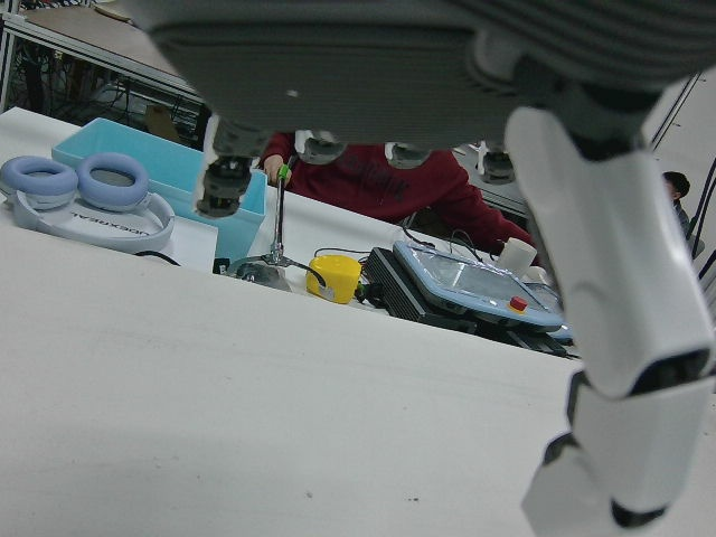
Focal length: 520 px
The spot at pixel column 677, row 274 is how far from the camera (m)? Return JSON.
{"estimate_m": 0.086}
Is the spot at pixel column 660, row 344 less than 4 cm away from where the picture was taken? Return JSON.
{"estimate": false}
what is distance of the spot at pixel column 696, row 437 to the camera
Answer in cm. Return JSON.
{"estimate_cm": 11.1}
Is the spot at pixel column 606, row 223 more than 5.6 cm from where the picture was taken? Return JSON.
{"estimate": true}
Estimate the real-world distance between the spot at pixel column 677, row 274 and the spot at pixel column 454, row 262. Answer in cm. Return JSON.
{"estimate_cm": 94.4}
